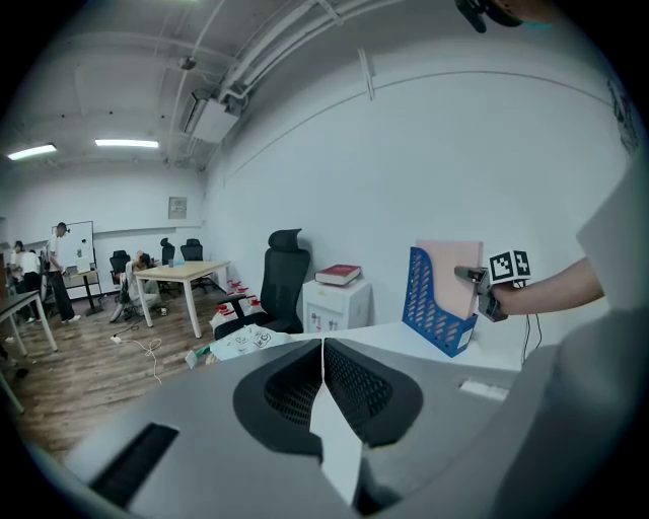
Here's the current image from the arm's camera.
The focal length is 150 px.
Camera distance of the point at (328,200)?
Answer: 105.4 centimeters
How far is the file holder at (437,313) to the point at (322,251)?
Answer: 84.7 centimeters
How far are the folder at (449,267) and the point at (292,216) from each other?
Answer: 119.2 centimeters
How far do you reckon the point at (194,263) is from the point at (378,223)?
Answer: 271.6 centimeters
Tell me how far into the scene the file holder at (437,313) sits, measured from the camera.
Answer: 42.6 centimeters
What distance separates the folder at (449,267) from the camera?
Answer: 39.6 centimeters
